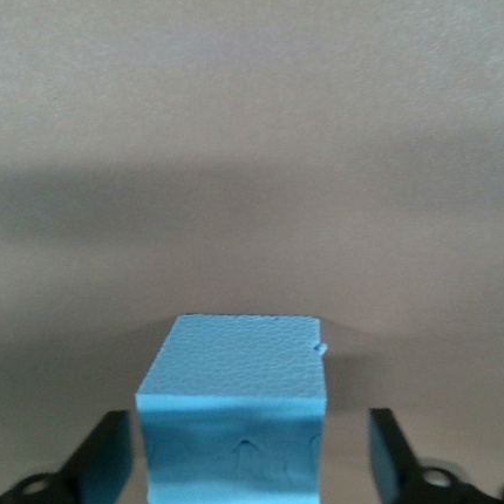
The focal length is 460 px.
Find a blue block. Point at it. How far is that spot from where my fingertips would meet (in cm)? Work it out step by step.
Where the fingertips would meet: at (250, 423), depth ≈ 16.4 cm
Blue block: at (232, 397), depth ≈ 13.3 cm
Ahead = object depth − fingertip depth = 13.3 − 16.4 = -3.1 cm
Right of the fingertips ≈ -0.3 cm
Down from the fingertips ≈ -1.9 cm
Distance = √(ahead² + right² + down²) = √((-3.1)² + (-0.3)² + (-1.9)²) = 3.6 cm
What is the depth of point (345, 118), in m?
0.17
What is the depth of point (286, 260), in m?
0.18
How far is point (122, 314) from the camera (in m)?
0.20
